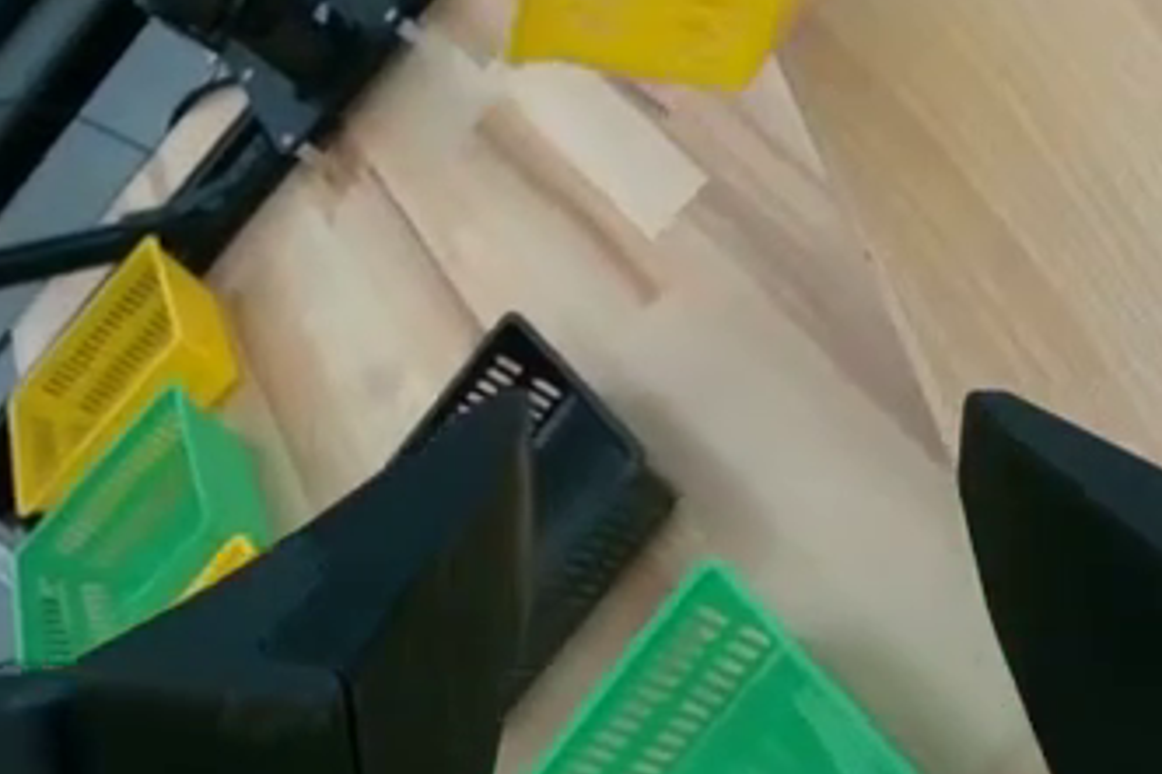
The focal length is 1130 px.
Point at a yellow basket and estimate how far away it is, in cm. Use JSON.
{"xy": [61, 411], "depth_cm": 74.5}
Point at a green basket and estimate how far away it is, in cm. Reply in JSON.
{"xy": [162, 499], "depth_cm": 66.2}
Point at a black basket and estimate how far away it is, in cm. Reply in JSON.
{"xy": [512, 358], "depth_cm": 50.3}
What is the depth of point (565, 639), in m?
0.465
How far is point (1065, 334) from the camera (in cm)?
25.2
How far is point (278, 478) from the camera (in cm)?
63.2
